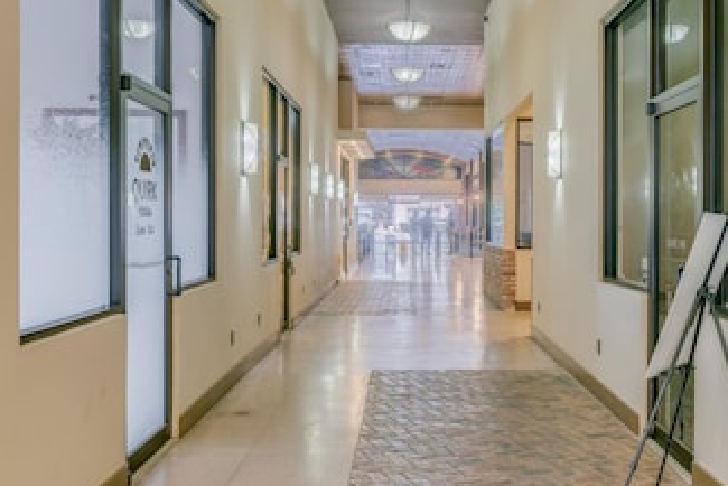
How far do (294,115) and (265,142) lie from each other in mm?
2239

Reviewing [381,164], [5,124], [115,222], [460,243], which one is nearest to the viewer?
[5,124]

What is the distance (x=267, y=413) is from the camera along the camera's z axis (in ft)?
18.7

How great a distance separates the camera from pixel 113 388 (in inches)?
157

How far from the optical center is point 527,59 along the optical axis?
30.0ft

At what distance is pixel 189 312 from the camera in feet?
17.5

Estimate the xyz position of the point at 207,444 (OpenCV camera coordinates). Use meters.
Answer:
(-0.95, 1.25, 4.96)

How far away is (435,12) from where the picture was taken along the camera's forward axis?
1336 cm

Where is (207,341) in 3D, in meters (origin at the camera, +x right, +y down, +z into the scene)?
(-1.11, 0.71, 5.79)

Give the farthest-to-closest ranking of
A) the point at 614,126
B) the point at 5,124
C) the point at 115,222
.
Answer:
the point at 614,126
the point at 115,222
the point at 5,124

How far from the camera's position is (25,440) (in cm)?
310

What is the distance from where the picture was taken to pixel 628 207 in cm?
547

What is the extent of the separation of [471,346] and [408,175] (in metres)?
31.8

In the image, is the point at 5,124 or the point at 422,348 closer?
the point at 5,124

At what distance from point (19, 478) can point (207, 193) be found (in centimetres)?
319

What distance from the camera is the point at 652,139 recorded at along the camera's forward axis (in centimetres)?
475

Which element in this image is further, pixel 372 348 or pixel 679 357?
pixel 372 348

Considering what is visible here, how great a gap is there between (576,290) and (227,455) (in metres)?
3.36

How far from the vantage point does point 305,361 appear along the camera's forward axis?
25.1 feet

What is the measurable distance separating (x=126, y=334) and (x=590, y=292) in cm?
361

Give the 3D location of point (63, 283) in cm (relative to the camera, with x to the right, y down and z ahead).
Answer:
(-132, 18, 364)

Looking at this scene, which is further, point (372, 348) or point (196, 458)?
point (372, 348)

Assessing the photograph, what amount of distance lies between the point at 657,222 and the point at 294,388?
3263 millimetres
